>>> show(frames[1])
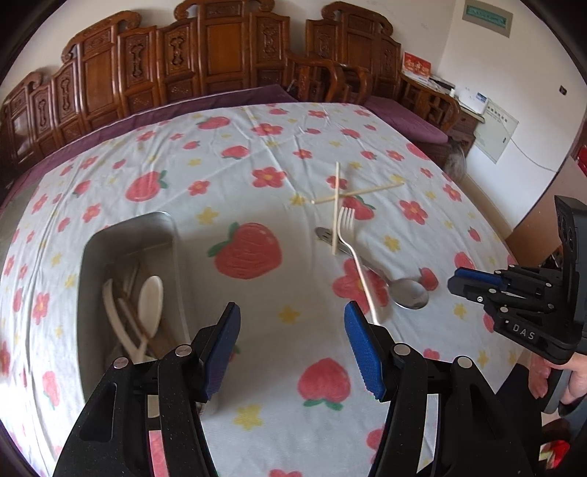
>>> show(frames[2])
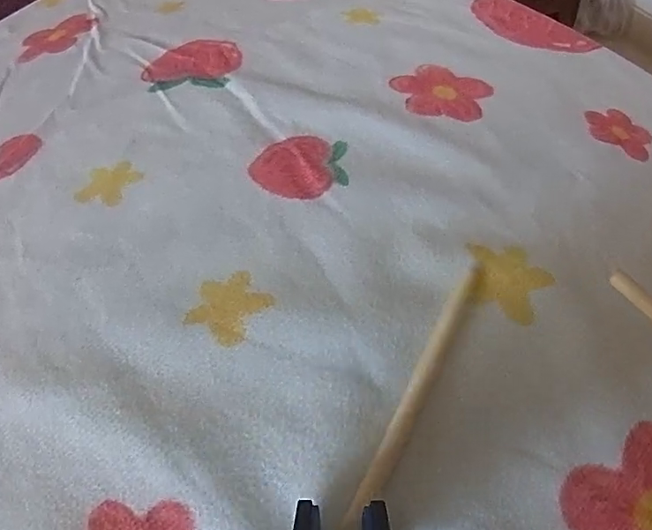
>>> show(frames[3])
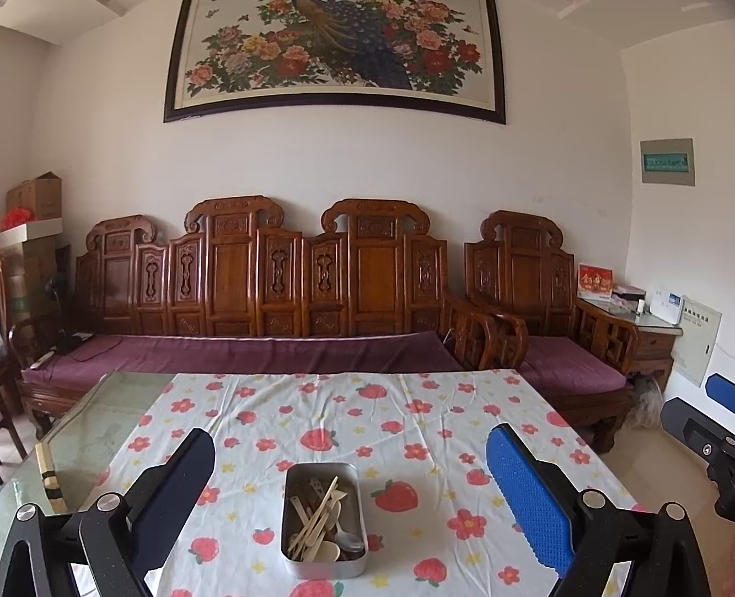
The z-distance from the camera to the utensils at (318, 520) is 44.6 cm.
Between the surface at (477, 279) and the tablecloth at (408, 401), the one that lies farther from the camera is the surface at (477, 279).
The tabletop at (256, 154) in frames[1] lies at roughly 37.6 cm from the camera.
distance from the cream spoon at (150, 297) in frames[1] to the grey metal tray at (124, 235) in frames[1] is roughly 8.8 cm
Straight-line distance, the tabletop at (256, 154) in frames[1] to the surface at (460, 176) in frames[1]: 178.5 cm.
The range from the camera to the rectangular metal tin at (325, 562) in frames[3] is 33.9 cm.
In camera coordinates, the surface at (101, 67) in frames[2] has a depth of 26.0 cm.
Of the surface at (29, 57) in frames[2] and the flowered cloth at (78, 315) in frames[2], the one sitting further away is the surface at (29, 57) in frames[2].
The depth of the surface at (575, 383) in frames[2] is 14.2 cm.
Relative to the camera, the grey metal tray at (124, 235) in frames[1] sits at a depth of 21.1 cm.
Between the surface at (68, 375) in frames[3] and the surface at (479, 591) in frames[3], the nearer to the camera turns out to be the surface at (479, 591) in frames[3].
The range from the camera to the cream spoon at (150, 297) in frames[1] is 18.9 cm.
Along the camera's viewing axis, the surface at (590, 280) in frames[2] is 16.4 cm out.
